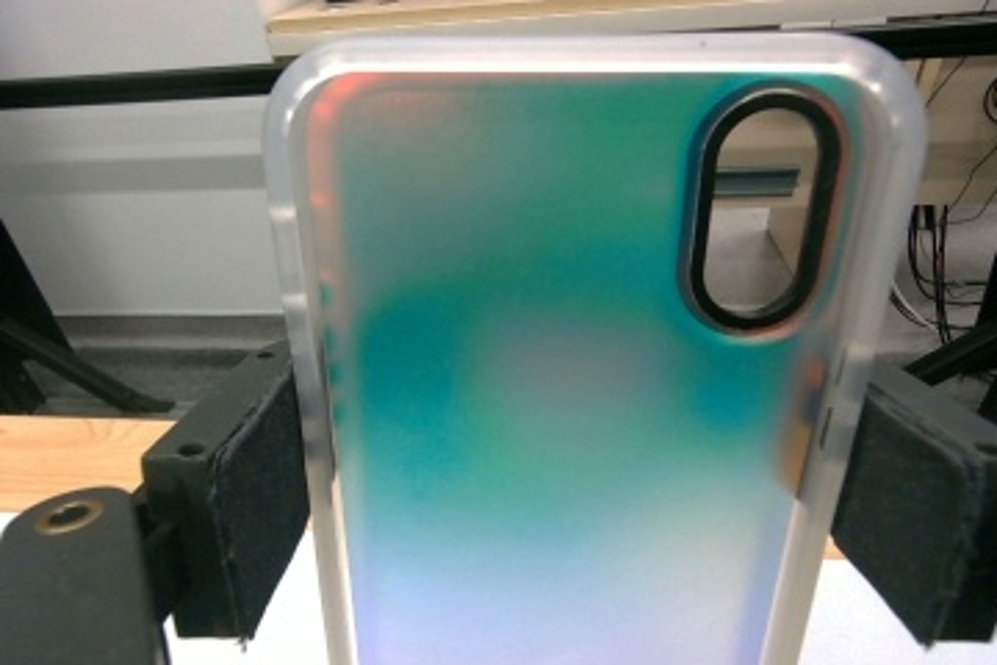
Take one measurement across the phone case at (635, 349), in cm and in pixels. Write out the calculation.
Physical span ~ 7.4 cm
Edges: (294, 349), (870, 349)
Span in pixels = 870 - 294 = 576 px
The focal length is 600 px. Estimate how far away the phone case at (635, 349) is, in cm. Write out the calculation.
Depth = focal length * physical span / span in pixels = 600 * 7.4 / 576 = 7.7 cm
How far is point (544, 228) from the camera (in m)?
0.074
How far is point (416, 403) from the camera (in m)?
0.083
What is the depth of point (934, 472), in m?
0.068
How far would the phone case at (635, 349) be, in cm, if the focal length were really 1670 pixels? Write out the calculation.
Depth = focal length * physical span / span in pixels = 1670 * 7.4 / 576 = 21.5 cm
